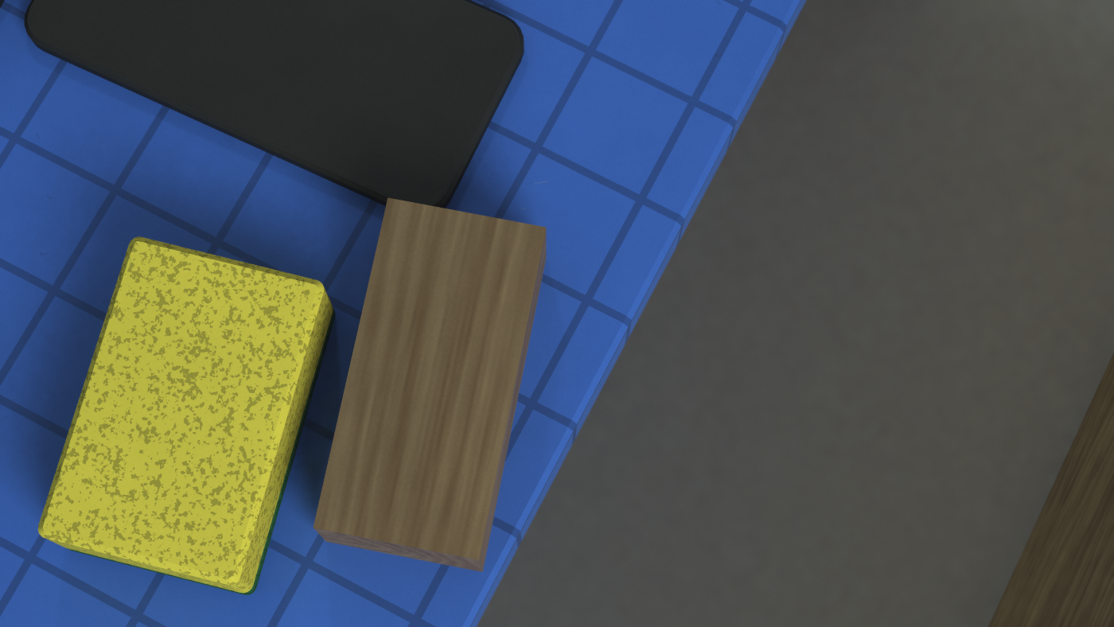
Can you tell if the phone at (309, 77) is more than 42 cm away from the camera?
yes
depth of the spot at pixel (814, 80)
159.0 cm
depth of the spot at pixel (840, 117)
158.2 cm
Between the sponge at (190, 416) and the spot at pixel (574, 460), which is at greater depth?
the spot at pixel (574, 460)
